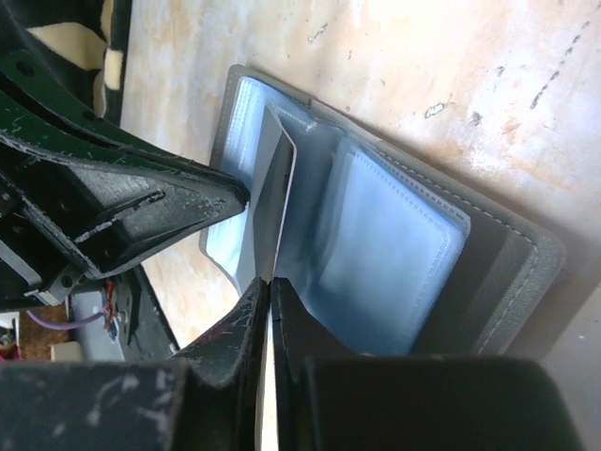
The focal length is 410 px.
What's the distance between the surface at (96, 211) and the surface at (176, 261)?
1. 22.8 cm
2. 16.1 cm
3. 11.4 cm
3

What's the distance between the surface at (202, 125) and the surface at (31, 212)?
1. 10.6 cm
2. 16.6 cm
1

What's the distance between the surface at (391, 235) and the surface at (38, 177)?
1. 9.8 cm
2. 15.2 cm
2

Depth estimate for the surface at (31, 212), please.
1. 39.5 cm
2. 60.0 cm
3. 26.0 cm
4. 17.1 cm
4

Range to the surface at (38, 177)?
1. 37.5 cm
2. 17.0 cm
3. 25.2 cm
2

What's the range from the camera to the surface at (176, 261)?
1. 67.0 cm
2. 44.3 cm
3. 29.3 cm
3

